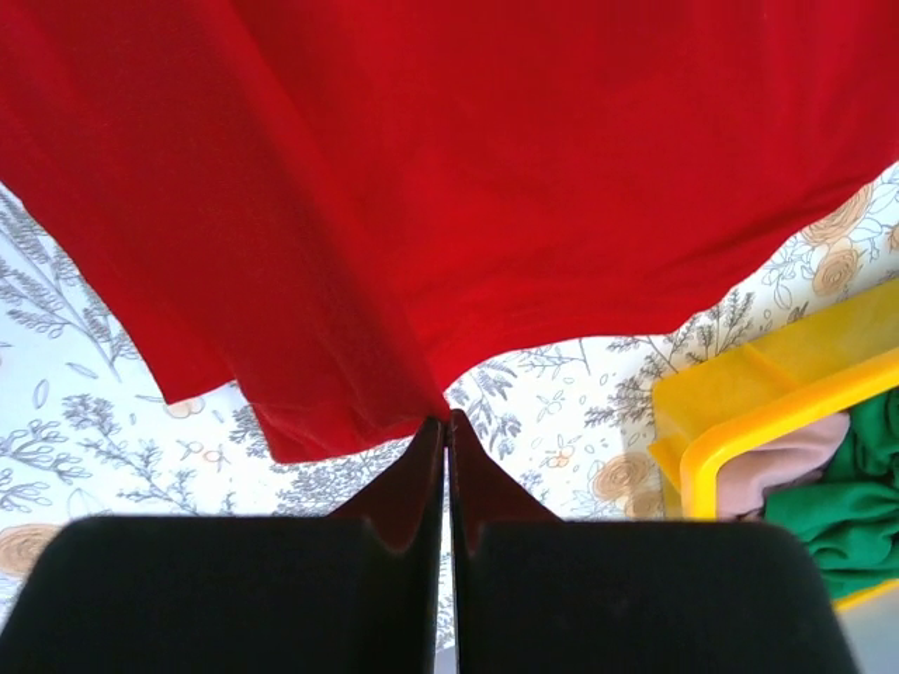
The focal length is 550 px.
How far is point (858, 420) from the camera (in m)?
0.266
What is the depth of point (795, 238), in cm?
26.3
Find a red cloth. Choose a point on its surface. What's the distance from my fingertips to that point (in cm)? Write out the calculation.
Where the fingertips would meet: at (444, 414), depth ≈ 14.9 cm
Red cloth: at (326, 202), depth ≈ 16.3 cm
Forward = object depth − fingertip depth = 16.3 − 14.9 = 1.4 cm
Right of the fingertips ≈ -3.5 cm
Down from the fingertips ≈ -6.1 cm
Distance = √(forward² + right² + down²) = √(1.4² + (-3.5)² + (-6.1)²) = 7.2 cm
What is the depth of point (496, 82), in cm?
18.5
